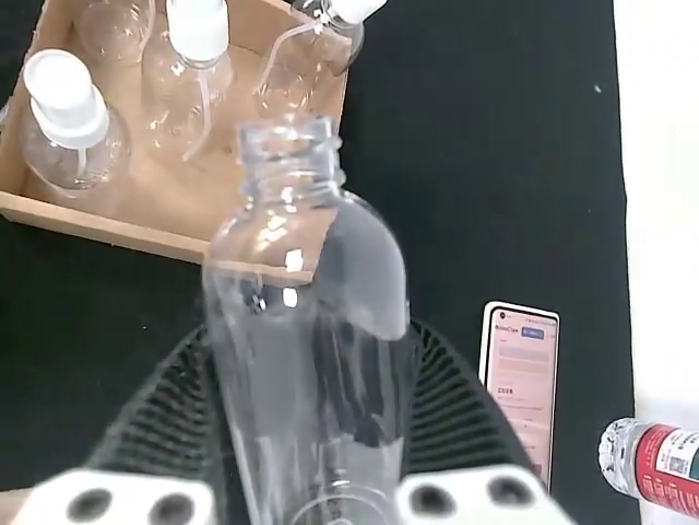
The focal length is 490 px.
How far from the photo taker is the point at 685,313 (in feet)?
1.573

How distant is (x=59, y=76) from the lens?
160 mm

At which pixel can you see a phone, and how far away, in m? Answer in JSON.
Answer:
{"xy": [523, 372], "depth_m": 0.393}

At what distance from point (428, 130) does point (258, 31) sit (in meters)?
0.148

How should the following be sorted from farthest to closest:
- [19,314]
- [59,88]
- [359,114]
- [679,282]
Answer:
1. [679,282]
2. [359,114]
3. [19,314]
4. [59,88]

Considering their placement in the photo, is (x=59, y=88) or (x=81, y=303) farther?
(x=81, y=303)

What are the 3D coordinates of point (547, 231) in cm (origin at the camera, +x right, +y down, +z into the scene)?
(17.7, -2.3, 43.0)

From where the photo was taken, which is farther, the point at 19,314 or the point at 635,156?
the point at 635,156

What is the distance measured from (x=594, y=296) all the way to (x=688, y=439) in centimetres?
13.1

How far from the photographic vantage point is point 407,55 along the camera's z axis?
39.4 centimetres

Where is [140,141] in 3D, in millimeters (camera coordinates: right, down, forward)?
(-121, -69, 297)

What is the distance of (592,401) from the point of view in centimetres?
43.0

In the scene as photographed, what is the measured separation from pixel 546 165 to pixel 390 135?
0.522ft

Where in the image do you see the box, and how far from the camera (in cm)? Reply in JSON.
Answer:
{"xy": [108, 225], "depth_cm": 23.7}

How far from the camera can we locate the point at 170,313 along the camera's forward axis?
0.949ft

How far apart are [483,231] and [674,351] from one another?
0.237m

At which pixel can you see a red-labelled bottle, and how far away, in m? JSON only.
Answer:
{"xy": [656, 459], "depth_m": 0.395}

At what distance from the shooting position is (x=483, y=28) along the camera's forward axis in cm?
43.3

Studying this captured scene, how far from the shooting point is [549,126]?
0.451m

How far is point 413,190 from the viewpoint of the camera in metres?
0.379

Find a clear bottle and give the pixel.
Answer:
(306, 284)
